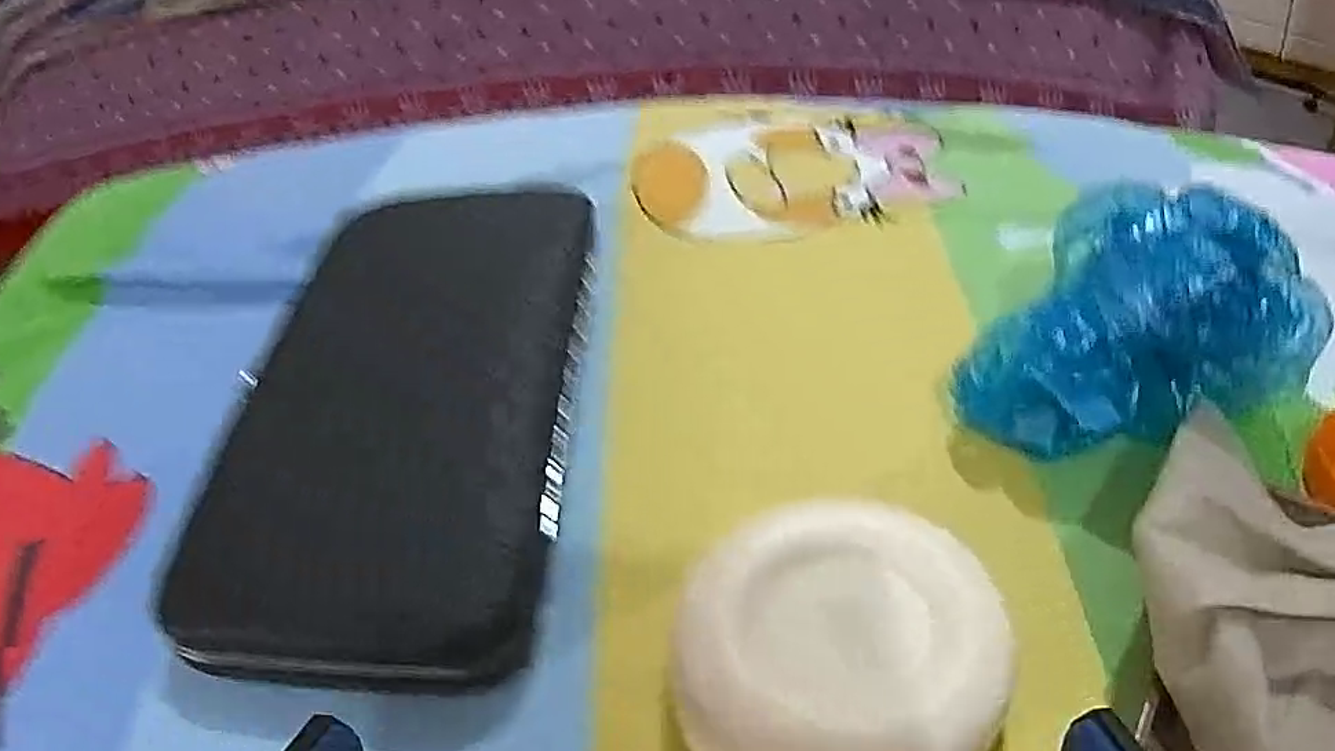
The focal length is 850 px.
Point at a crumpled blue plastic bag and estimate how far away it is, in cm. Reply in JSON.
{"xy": [1142, 341], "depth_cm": 16.4}
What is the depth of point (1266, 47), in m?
1.928
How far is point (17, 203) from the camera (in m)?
0.917
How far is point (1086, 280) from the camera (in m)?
0.171
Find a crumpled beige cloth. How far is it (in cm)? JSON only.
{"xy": [1294, 630], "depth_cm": 12.2}
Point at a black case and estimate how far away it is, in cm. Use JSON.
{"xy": [398, 437], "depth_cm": 17.1}
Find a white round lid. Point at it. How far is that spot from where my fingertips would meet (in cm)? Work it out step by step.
Where the fingertips would meet: pixel (705, 708), depth ≈ 13.1 cm
White round lid: pixel (846, 664), depth ≈ 13.1 cm
Forward = object depth − fingertip depth = 13.1 − 13.1 = 0.0 cm
Right of the fingertips ≈ 2.2 cm
Down from the fingertips ≈ -0.7 cm
Distance = √(forward² + right² + down²) = √(0.0² + 2.2² + (-0.7)²) = 2.3 cm
